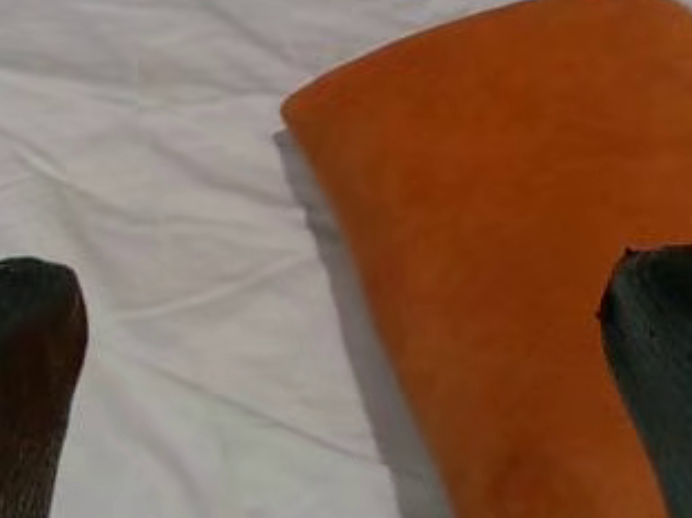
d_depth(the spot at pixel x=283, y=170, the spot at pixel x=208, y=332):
89 millimetres
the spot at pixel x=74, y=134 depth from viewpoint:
529 millimetres
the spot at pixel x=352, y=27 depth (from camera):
626 millimetres
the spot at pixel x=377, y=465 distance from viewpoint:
380 millimetres
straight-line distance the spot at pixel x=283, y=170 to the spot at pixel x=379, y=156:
101 millimetres
